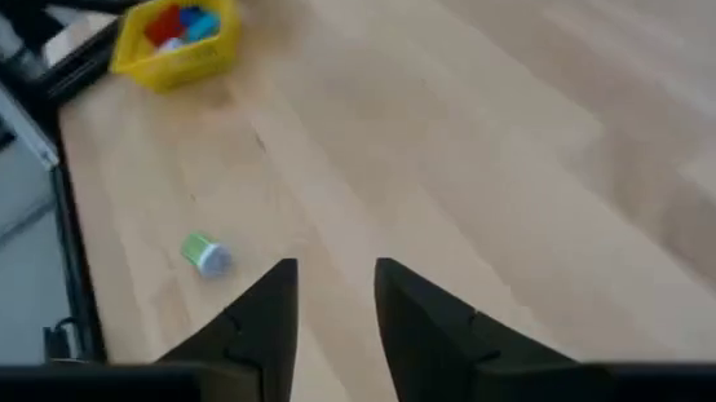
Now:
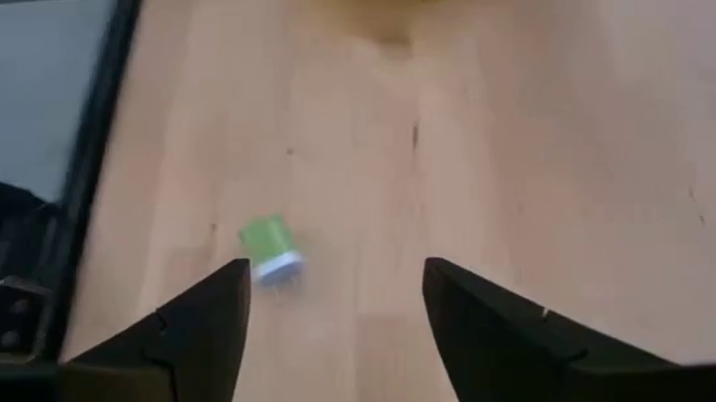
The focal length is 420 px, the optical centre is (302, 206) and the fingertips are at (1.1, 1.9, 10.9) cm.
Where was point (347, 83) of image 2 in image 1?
[207, 140]
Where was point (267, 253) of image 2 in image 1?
[199, 251]
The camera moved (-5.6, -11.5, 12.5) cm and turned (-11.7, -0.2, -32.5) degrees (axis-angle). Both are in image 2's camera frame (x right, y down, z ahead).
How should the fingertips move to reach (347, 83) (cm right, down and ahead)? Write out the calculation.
Match in image 1: (207, 140)
Lens distortion: small
With the camera's turn undone = (207, 140) rotated by (11.7, 0.2, 32.5) degrees = (281, 8)
Shift in y = 8 − 83 = -75 px
Pixels from centre = 8 − 206 = -198 px
Depth = (focal length × move down − pixels from centre × move ahead) ÷ shift = (420 × (-11.5) − (-198) × 12.5) ÷ (-75) = (-4830 − (-2475)) ÷ (-75) = -2355 ÷ (-75) = 31.4 cm
Right of the camera = (x − centre x) × depth ÷ focal length = (347 − 302) × 31.4 ÷ 420 = 3.4 cm
Down from the camera = (y − centre y) × depth ÷ focal length = (83 − 206) × 31.4 ÷ 420 = -9.2 cm
From the fingertips = (right, down, depth) − fingertips = (3.4, -9.2, 31.4) − (1.1, 1.9, 10.9) = (2.3, -11.1, 20.5) cm
Is that point where the fingertips would close? no
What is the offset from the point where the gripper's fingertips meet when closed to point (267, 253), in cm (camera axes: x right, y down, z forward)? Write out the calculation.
Match in image 1: (199, 251)
Lens distortion: small
With the camera's turn undone = (199, 251) rotated by (11.7, 0.2, 32.5) degrees = (215, 107)
Shift in y = 107 − 253 = -146 px
Pixels from centre = 107 − 206 = -99 px
Depth = (focal length × move down − pixels from centre × move ahead) ÷ shift = (420 × (-11.5) − (-99) × 12.5) ÷ (-146) = (-4830 − (-1237.5)) ÷ (-146) = -3592.5 ÷ (-146) = 24.6 cm
Right of the camera = (x − centre x) × depth ÷ focal length = (267 − 302) × 24.6 ÷ 420 = -2.0 cm
Down from the camera = (y − centre y) × depth ÷ focal length = (253 − 206) × 24.6 ÷ 420 = 2.8 cm
From the fingertips = (right, down, depth) − fingertips = (-2.0, 2.8, 24.6) − (1.1, 1.9, 10.9) = (-3.1, 0.9, 13.7) cm
Is that point where the fingertips would close? no
